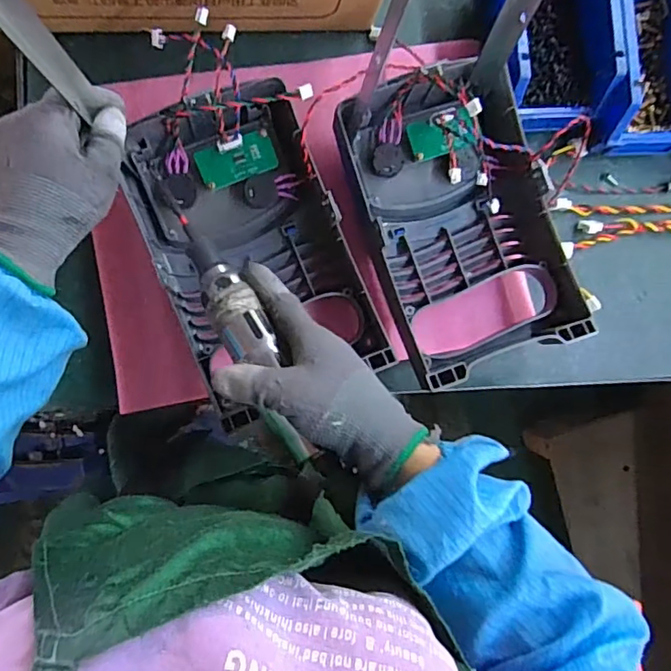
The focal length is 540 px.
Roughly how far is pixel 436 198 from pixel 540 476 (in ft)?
3.082

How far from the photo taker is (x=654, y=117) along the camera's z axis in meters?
0.553

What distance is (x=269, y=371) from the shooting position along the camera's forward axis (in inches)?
13.10

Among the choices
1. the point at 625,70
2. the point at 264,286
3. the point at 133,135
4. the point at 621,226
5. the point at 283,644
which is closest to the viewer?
the point at 283,644

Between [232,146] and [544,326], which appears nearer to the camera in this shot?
[232,146]

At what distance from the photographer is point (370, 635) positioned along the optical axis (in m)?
0.234

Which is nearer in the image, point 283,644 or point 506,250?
point 283,644

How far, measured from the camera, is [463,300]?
0.530m

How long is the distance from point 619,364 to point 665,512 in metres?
0.871

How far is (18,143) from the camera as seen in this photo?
0.324m

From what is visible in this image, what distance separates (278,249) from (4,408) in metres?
0.260

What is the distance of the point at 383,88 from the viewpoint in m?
0.466

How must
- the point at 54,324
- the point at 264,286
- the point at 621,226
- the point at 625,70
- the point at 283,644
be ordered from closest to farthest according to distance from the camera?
the point at 283,644, the point at 54,324, the point at 264,286, the point at 625,70, the point at 621,226

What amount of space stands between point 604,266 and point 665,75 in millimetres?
190

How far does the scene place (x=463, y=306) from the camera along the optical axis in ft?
1.734

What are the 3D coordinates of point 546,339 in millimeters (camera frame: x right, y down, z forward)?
(182, 4, 482)

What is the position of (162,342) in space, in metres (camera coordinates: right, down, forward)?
(-0.153, 0.006, 0.465)

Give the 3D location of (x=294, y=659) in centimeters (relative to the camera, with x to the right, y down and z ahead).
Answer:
(-1.7, 13.4, 22.1)

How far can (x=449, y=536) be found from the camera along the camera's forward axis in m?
0.291

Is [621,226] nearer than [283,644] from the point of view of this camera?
No

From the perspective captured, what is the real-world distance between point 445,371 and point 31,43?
0.363 metres

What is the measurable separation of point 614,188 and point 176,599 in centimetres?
54.6

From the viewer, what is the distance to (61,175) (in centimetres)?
32.7
